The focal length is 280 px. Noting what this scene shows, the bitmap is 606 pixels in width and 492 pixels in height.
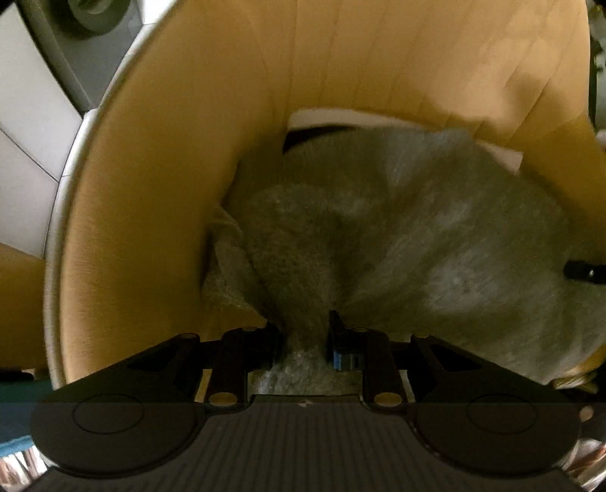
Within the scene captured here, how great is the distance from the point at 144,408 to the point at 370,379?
0.059 m

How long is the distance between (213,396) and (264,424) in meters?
0.018

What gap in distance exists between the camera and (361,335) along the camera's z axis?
102 millimetres

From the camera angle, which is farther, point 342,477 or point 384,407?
point 384,407

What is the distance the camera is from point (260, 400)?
0.060 meters

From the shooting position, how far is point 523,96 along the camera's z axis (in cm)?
21.3

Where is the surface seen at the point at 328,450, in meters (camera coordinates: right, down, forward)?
(0.005, 0.038, 0.044)

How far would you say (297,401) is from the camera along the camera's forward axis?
5.9cm

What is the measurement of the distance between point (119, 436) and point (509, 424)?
84 millimetres

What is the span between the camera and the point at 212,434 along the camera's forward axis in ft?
0.152

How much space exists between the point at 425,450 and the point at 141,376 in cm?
7.2

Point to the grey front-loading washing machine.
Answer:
[87,22]

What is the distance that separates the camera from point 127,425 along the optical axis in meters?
0.043

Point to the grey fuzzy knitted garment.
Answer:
(435, 242)

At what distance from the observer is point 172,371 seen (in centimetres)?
6.8

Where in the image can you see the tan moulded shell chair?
(159, 181)

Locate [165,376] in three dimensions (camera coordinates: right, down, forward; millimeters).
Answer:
(-38, 34, 65)
